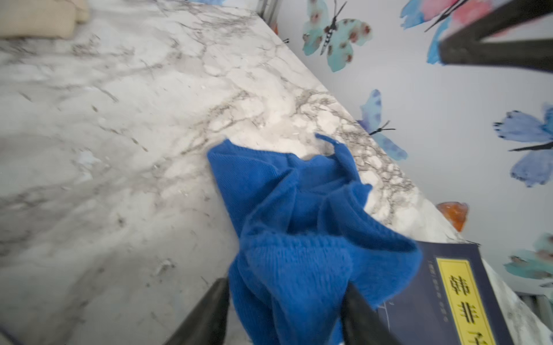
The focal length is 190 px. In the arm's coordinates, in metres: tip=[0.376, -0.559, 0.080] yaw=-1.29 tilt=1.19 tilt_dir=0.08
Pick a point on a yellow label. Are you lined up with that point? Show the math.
Yellow label: at (452, 297)
Spot straight below the gripper: (242, 301)
Offset right in the picture ~ 0.207 m
Offset up in the picture ~ 0.011 m
Picture right, in the arm's axes = (cos(yaw), sin(yaw)) = (cos(-1.29), sin(-1.29)) = (0.277, -0.961)
Picture up, in the arm's axes = (-sin(yaw), cos(yaw)) = (0.961, 0.277)
Move = offset right * picture right + offset up * picture up = 0.207 * (0.277, -0.961) + 0.011 * (0.961, 0.277) = (0.068, -0.196) m
Goal = tip + move = (0.376, -0.559) + (0.068, -0.196) = (0.444, -0.755) m
Distance to move = sqrt(0.068**2 + (-0.196)**2) = 0.207 m
Lined up (within 0.02 m)? 0.207 >= 0.02, so no
